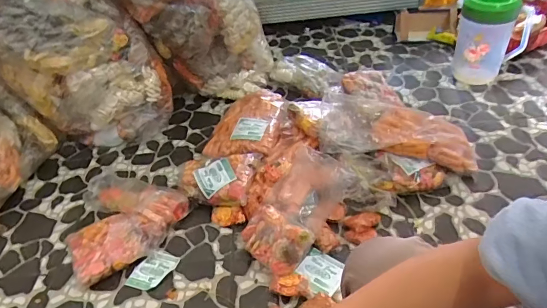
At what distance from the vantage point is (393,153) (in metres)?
0.928

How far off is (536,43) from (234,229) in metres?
1.039

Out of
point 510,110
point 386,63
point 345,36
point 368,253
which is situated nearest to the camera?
point 368,253

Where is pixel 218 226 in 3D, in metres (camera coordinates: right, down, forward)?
(-0.128, 0.167, 0.918)

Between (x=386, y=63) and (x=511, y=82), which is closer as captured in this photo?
(x=511, y=82)

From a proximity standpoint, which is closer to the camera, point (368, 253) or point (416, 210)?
point (368, 253)

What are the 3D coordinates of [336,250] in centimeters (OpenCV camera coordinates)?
(13.6, 20.8, 85.0)

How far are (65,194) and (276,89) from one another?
702 millimetres

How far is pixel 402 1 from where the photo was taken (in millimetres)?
1414

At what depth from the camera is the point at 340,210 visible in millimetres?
889

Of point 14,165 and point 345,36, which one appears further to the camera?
point 345,36

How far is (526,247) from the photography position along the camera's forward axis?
0.912 ft

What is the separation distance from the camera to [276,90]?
1.319m

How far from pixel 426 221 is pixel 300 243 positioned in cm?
29.1

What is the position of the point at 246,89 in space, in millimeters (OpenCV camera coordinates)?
(-87, -205, 1258)

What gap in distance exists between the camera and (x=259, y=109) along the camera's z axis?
1.121 metres

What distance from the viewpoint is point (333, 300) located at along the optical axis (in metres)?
0.756

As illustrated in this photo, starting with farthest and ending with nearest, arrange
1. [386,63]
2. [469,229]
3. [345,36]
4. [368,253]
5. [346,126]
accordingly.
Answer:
1. [345,36]
2. [386,63]
3. [346,126]
4. [469,229]
5. [368,253]

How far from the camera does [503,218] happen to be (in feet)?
1.010

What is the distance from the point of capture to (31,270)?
34.11 inches

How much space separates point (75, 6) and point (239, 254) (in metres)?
0.690

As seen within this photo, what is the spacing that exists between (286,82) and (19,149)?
30.61 inches

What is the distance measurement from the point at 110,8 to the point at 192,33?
206 millimetres
